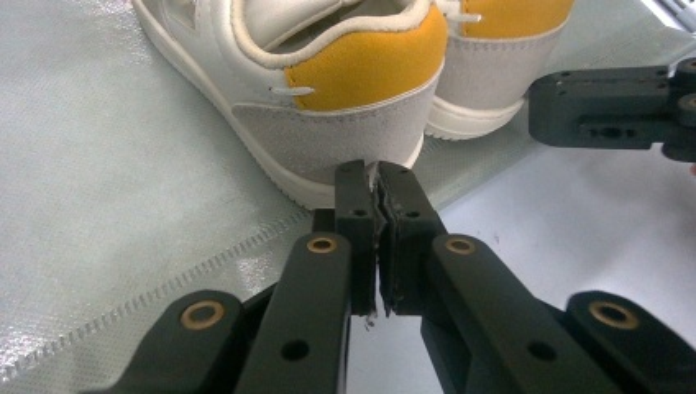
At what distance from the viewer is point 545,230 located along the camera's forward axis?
0.494ft

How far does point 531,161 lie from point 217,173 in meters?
0.137

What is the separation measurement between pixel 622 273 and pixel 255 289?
0.491 ft

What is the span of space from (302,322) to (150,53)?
14.7cm

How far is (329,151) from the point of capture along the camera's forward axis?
10.0 cm

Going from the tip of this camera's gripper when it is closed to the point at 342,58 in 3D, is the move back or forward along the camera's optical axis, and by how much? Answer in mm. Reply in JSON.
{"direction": "back", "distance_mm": 18}

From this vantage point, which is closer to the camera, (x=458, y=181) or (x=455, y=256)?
(x=455, y=256)

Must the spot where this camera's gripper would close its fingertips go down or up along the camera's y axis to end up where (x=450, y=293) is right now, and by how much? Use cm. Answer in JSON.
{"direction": "down", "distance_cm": 2.2}

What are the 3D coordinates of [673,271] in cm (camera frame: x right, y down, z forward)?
(14.1, 3.2, 15.3)

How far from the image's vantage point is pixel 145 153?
13.4 centimetres

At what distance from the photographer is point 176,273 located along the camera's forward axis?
12.0cm

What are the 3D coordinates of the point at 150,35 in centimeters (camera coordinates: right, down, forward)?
(-8.1, -6.7, 14.5)

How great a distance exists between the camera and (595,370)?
46 millimetres

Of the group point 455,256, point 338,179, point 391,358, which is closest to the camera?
point 455,256

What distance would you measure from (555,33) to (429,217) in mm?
91

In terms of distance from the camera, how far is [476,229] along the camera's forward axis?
0.146 meters

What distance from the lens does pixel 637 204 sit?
0.163 meters

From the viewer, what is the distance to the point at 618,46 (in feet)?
0.663

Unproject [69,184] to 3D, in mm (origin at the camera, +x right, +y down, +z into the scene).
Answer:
(-99, -4, 125)

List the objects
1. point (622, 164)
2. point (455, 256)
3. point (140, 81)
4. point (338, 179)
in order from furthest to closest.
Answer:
point (622, 164)
point (140, 81)
point (338, 179)
point (455, 256)

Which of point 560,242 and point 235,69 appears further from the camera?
point 560,242

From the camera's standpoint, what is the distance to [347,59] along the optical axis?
89mm

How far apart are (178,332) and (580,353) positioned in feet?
0.193

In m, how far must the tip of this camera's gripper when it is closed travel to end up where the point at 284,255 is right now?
0.043

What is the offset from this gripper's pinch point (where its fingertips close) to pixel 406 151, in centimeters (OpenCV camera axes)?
(1.3, -1.0, 0.4)

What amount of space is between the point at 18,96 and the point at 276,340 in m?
0.153

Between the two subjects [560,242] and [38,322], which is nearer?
[38,322]
